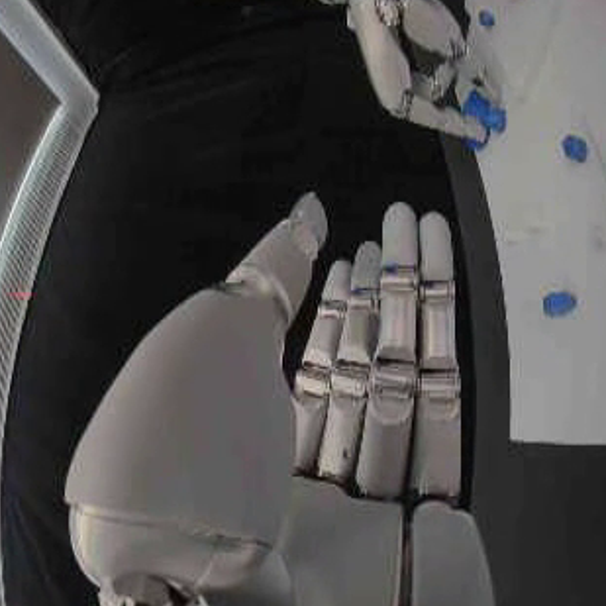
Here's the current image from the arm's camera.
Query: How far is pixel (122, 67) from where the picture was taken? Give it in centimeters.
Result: 102.8 centimeters
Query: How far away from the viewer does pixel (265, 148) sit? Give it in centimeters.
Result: 80.6 centimeters
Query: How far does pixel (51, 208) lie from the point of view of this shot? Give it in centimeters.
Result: 86.2 centimeters
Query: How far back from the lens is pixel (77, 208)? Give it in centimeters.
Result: 85.8 centimeters
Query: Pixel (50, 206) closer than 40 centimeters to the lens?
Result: No
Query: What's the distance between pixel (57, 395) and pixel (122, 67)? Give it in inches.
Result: 54.3 inches
